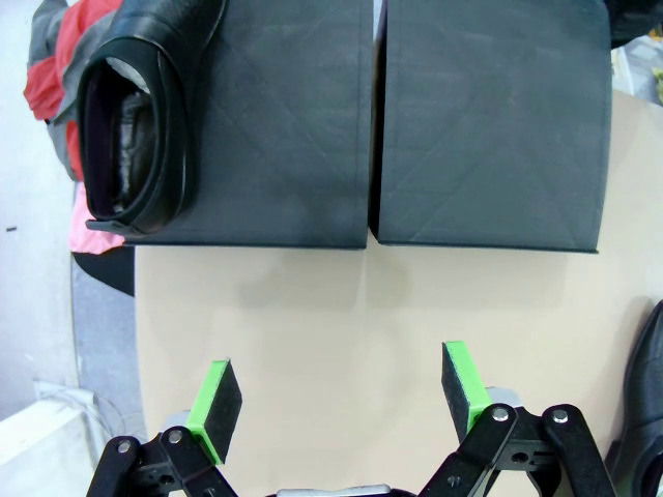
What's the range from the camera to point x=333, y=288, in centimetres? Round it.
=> 36 centimetres.
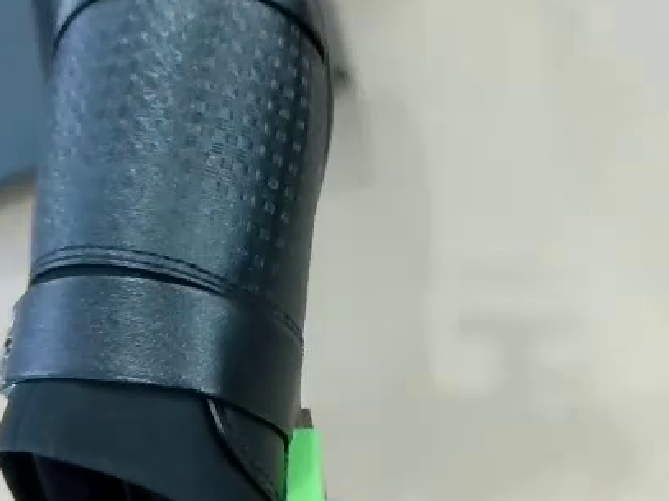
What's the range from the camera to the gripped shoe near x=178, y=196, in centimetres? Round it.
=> 11 centimetres.
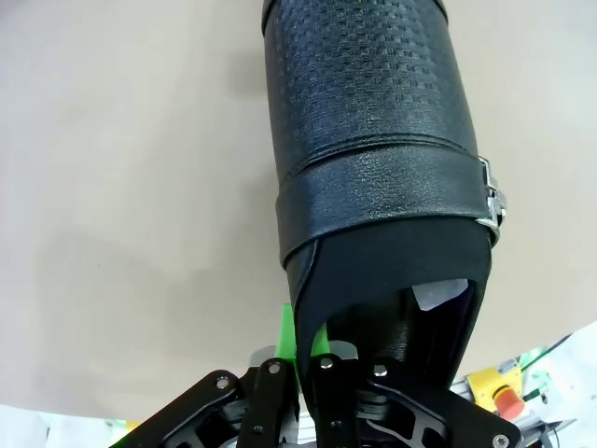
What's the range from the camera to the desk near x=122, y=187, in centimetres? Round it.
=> 16 centimetres.
